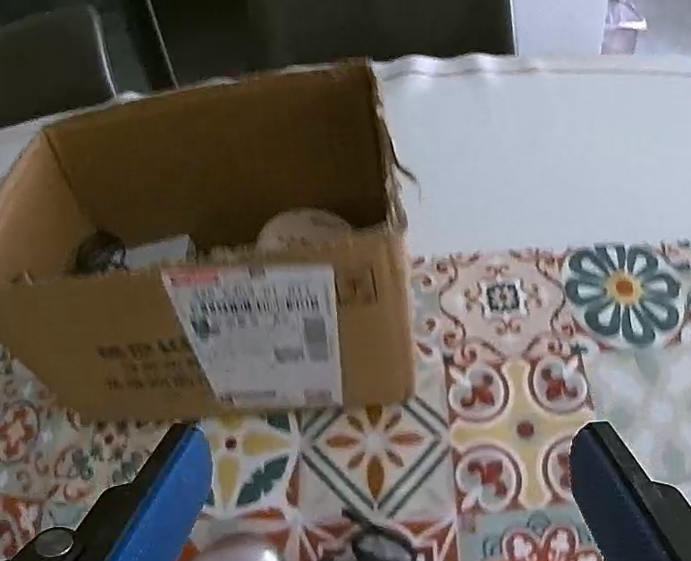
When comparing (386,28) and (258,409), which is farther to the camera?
(386,28)

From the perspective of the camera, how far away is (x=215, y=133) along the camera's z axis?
0.348 metres

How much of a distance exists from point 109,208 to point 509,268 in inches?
12.08

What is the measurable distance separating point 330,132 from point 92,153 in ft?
0.556

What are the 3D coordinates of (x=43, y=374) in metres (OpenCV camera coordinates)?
(-0.189, 0.058, 0.304)

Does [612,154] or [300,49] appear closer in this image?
[612,154]

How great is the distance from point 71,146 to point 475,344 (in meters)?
0.313

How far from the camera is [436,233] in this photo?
0.429 meters

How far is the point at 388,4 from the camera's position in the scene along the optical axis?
70.5 centimetres

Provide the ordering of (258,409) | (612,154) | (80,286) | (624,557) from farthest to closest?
(612,154), (258,409), (80,286), (624,557)

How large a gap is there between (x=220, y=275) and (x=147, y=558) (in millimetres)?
159

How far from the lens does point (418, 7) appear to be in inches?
27.56

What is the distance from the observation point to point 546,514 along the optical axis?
28.2cm

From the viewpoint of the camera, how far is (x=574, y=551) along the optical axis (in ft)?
0.871

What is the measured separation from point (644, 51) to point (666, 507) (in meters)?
2.432

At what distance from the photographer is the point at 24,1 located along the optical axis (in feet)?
4.690

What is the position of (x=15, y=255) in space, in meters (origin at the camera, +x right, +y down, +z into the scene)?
(-0.207, -0.016, 0.301)

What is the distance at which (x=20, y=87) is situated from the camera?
68.8cm

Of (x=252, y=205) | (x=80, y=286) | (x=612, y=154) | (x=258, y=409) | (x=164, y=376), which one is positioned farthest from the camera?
(x=612, y=154)

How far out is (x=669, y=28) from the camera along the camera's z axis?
2076 mm

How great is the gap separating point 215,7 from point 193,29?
0.821 ft

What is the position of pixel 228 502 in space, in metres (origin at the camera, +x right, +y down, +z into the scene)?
(-0.074, 0.136, 0.317)

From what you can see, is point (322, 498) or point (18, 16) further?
point (18, 16)
